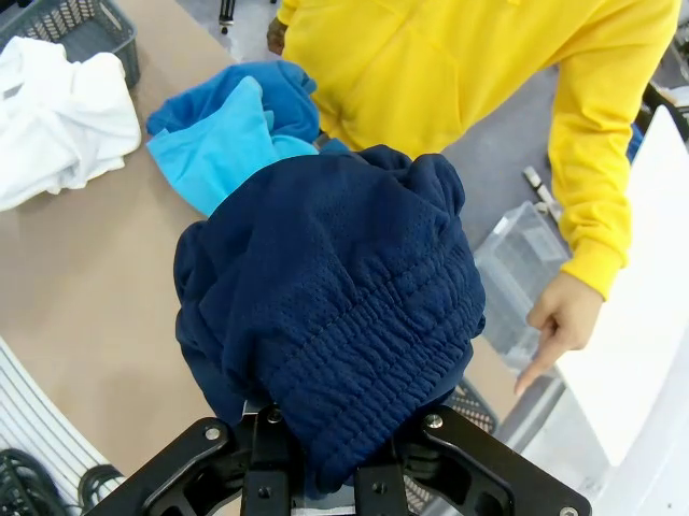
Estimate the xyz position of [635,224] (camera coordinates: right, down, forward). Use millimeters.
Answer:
(819, -127, 884)

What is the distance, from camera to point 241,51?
4.833ft

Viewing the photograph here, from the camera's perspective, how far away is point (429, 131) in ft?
1.994

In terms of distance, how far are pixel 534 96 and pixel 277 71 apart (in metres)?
2.026

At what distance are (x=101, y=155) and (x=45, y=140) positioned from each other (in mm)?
94

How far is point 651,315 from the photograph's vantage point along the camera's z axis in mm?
887

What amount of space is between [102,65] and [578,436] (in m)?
2.090

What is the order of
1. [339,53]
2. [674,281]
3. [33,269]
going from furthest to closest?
[674,281], [339,53], [33,269]

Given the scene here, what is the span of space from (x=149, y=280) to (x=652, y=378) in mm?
1300

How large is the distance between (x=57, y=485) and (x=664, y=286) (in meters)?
1.658

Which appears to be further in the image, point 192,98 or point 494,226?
point 494,226

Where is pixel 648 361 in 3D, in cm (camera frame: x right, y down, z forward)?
(88.6, 27.0, 87.5)

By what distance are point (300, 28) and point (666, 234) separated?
119.9 cm

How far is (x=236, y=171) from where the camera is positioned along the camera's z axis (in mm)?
483

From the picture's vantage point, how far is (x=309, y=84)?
59.4cm

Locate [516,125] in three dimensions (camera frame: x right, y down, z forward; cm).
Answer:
(93.7, -78.5, 190.3)

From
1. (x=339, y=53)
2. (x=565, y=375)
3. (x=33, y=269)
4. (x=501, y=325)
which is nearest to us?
(x=33, y=269)

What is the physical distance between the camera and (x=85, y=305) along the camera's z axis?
49.2 cm

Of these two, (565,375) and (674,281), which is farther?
(674,281)

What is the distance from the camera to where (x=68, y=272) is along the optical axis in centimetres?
48.6

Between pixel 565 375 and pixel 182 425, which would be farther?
pixel 565 375

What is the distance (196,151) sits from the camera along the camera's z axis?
1.615 feet

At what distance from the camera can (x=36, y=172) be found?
0.390m
